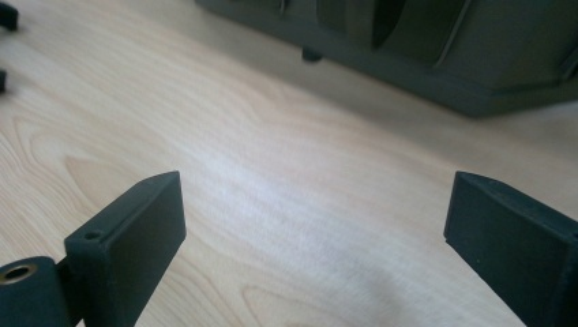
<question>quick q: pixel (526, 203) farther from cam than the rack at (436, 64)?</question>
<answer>no</answer>
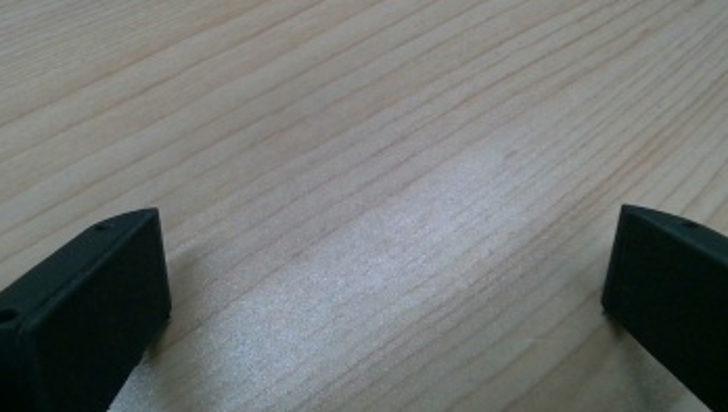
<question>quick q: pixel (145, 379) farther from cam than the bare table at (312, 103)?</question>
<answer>no</answer>
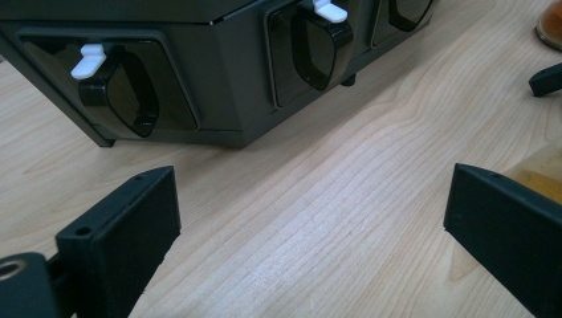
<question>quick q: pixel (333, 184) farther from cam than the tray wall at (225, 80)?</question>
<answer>yes</answer>
